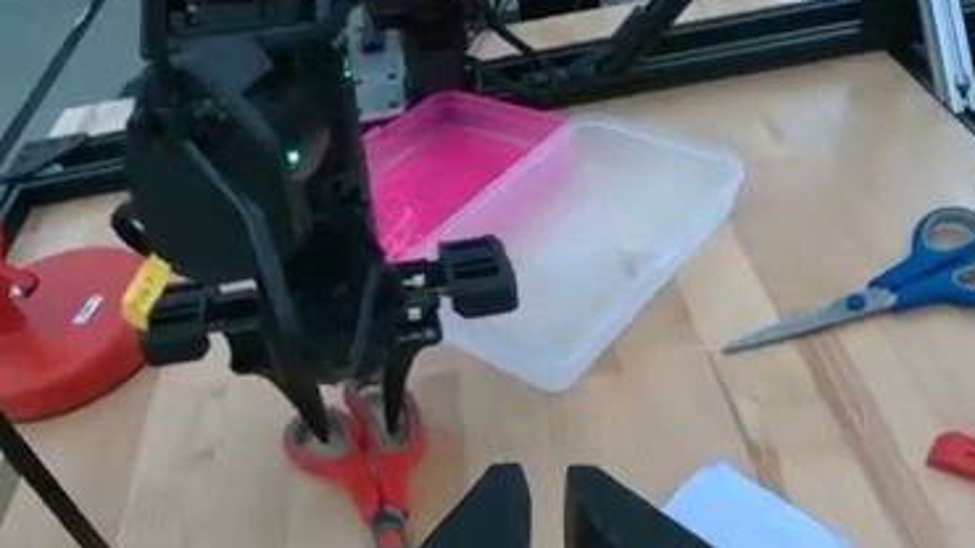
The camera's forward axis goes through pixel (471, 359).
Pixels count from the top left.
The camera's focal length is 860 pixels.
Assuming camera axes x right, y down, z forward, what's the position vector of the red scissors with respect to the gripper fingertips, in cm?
(-6.4, 3.3, 33.9)

